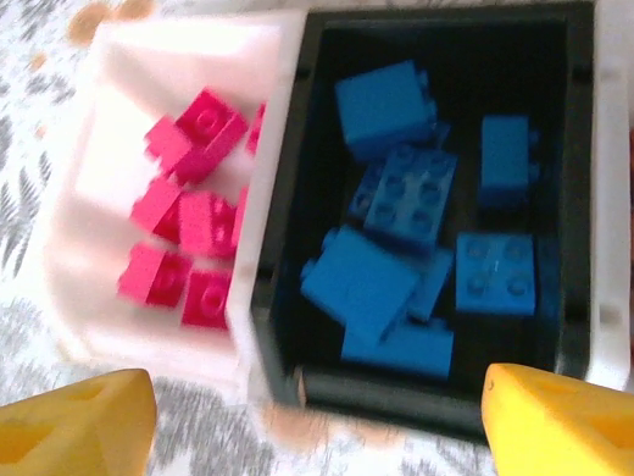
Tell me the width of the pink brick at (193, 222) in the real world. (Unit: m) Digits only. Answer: 0.030
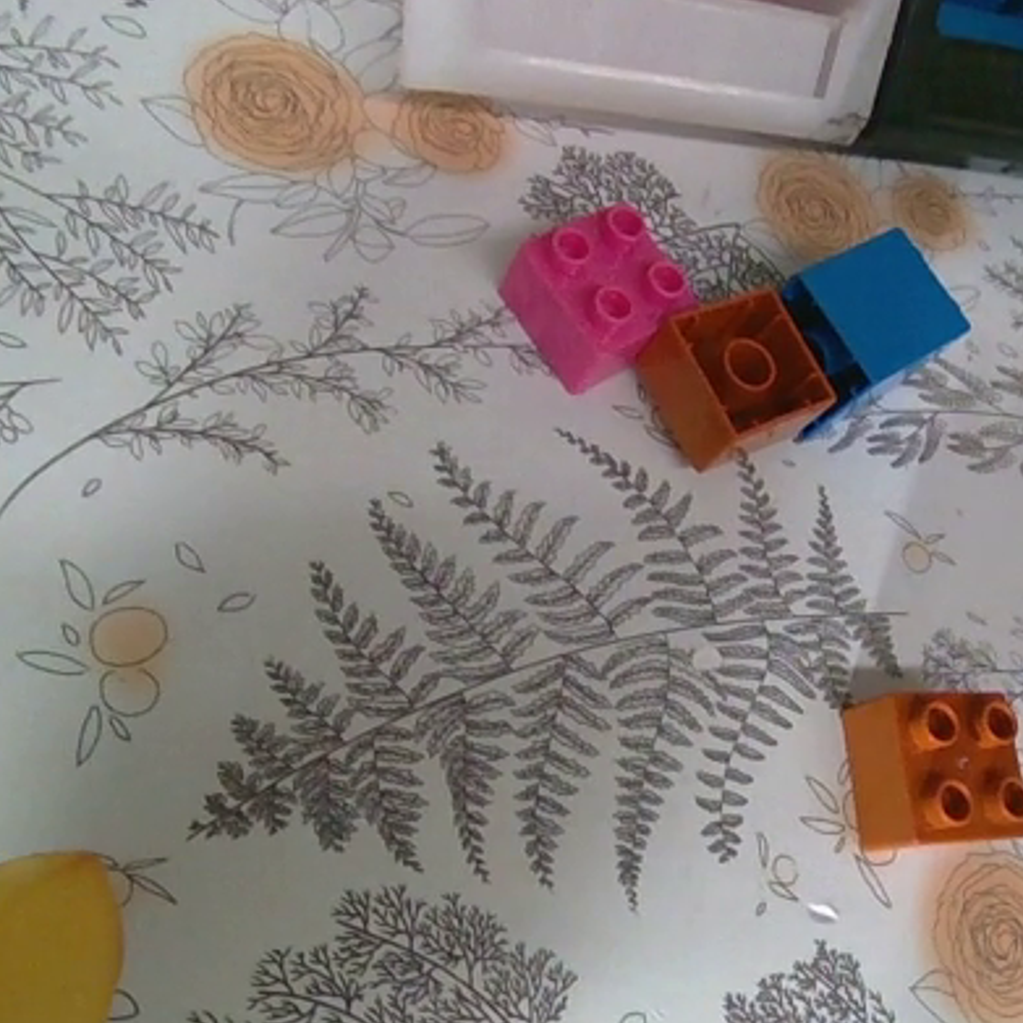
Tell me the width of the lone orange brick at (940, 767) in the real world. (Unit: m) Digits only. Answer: 0.036
